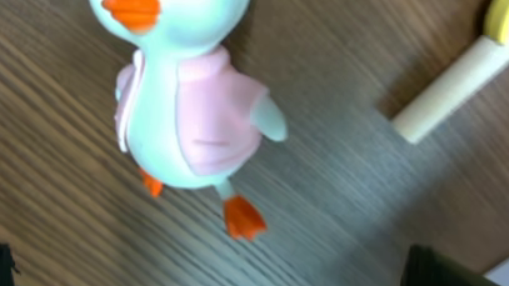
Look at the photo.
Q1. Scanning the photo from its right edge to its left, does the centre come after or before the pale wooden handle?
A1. After.

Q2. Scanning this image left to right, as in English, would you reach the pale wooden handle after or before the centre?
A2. After.

